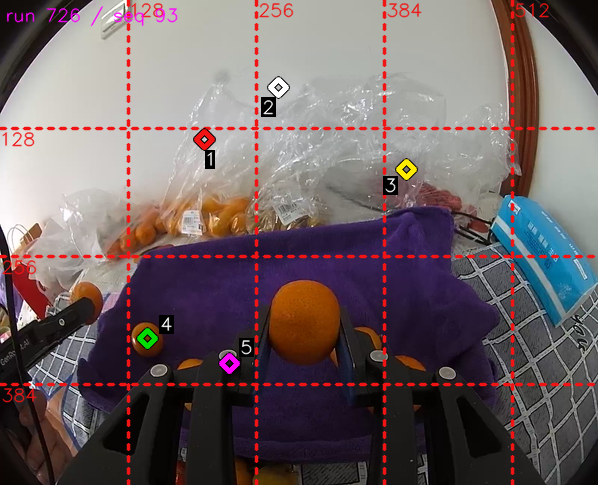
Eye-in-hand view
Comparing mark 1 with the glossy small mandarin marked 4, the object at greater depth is mark 1.
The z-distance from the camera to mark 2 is 29.4 centimetres.
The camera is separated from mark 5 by 7.0 centimetres.
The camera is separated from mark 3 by 22.6 centimetres.
